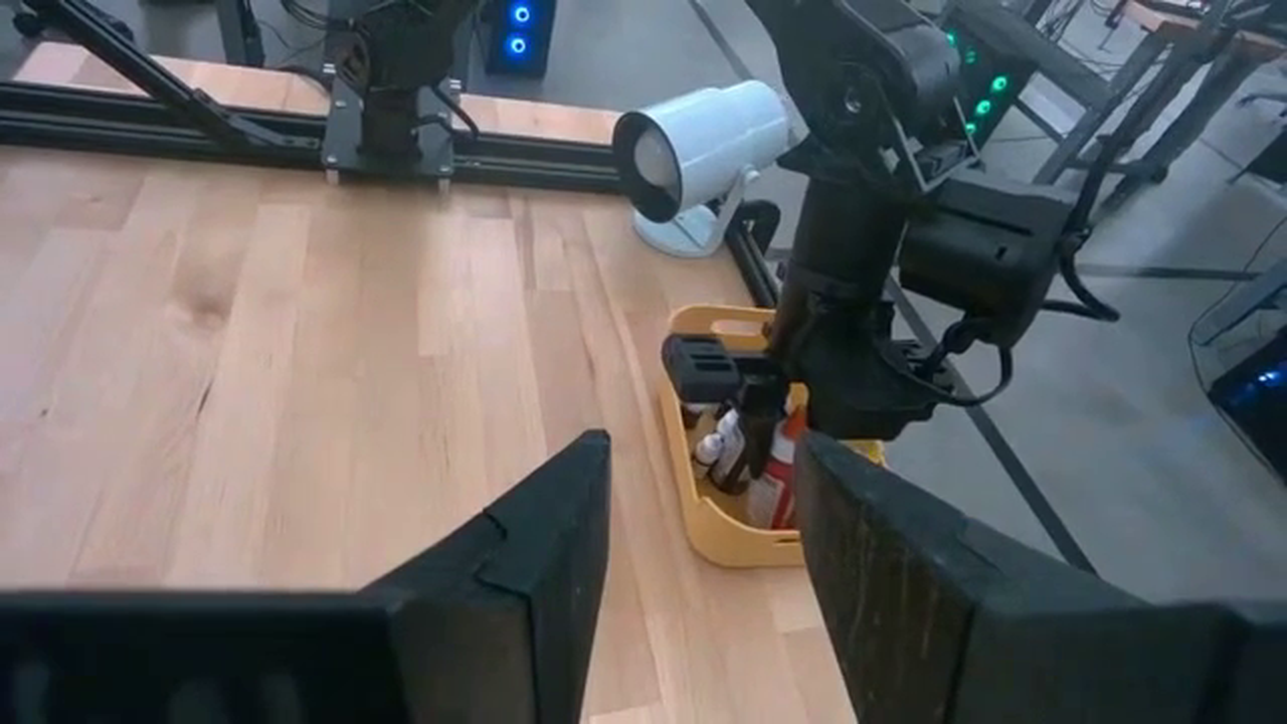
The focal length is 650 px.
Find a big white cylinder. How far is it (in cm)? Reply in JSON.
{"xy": [720, 127], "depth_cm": 61.8}
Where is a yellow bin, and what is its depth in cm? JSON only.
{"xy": [739, 546], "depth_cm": 43.2}
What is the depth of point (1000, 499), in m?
1.713
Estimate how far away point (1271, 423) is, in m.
2.178
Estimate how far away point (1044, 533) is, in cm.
167.1
